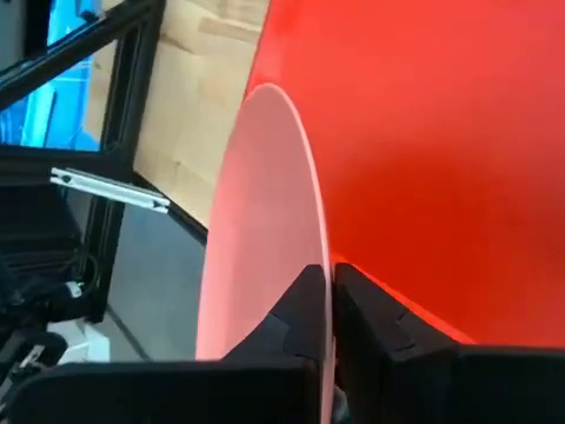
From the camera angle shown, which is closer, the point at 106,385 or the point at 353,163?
the point at 106,385

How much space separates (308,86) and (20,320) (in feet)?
1.74

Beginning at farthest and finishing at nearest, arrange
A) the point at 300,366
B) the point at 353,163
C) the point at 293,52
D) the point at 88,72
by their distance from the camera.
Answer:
the point at 88,72 > the point at 293,52 > the point at 353,163 > the point at 300,366

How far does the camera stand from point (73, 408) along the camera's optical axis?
0.04 metres

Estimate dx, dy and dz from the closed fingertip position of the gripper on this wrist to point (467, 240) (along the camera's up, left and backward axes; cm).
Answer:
(-0.2, -12.0, -16.1)

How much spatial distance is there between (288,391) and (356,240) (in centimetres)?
30.3

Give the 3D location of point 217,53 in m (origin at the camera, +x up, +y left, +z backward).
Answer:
(0.185, 0.076, -0.445)

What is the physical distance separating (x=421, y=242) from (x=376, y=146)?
3.39 inches

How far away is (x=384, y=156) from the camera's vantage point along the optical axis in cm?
31.0

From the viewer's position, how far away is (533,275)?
0.24 metres

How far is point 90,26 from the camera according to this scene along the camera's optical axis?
0.47 m

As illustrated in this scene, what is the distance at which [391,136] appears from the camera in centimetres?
30.5

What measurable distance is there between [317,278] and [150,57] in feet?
1.73

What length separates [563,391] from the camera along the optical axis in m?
0.03

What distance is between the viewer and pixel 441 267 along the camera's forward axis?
11.13 inches

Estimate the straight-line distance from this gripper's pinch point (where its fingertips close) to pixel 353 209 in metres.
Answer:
0.23

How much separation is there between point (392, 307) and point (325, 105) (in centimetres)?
29.5

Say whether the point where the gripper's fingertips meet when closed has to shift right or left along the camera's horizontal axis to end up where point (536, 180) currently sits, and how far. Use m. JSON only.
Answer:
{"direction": "right", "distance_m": 0.152}

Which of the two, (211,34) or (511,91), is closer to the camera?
(511,91)

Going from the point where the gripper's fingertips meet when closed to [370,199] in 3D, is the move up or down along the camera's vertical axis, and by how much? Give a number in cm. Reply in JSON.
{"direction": "up", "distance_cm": 2.9}

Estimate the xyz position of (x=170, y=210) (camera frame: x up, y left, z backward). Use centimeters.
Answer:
(0.2, 15.3, -52.1)

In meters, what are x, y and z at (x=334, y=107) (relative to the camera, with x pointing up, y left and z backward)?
(0.093, -0.047, -0.339)

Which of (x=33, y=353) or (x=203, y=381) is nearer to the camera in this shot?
(x=203, y=381)

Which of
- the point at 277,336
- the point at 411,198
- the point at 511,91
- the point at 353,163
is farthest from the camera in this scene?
the point at 353,163

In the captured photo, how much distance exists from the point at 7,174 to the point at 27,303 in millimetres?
216

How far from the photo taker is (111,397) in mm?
35

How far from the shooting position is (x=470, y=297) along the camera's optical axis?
0.27m
